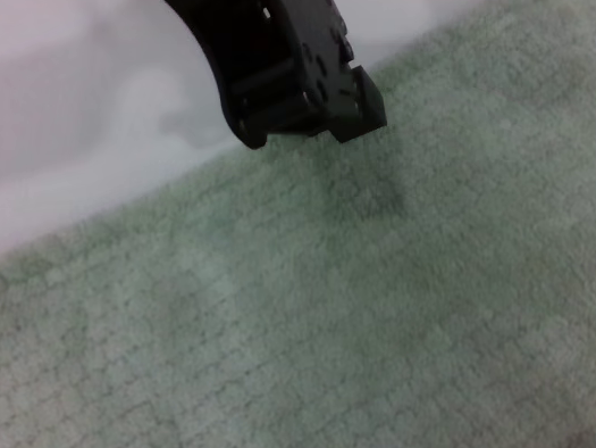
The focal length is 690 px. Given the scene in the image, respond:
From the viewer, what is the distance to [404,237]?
0.251m

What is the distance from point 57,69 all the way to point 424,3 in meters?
0.159

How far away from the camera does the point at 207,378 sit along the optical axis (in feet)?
0.758

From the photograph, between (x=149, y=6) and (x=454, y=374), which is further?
(x=149, y=6)

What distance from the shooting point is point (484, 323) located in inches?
9.28

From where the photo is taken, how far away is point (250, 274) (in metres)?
0.246

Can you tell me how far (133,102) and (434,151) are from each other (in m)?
0.123

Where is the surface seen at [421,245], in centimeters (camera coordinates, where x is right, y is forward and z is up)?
(4.5, 24.9, -0.8)

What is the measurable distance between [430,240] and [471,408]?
6.0cm

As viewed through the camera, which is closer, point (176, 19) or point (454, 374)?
point (454, 374)

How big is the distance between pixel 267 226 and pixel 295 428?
0.239 ft

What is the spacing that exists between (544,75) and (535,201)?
0.059 meters

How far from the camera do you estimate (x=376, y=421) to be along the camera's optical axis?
0.731 ft

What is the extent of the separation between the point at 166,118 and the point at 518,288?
150mm

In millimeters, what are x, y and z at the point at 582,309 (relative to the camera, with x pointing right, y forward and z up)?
(98, 237, -29)

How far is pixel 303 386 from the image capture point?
228mm

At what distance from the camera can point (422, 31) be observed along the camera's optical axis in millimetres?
294

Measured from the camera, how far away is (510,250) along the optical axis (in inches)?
9.73

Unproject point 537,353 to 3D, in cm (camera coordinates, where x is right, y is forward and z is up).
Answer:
(8.0, 23.1, -4.3)

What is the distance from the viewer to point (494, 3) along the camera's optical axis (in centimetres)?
29.8
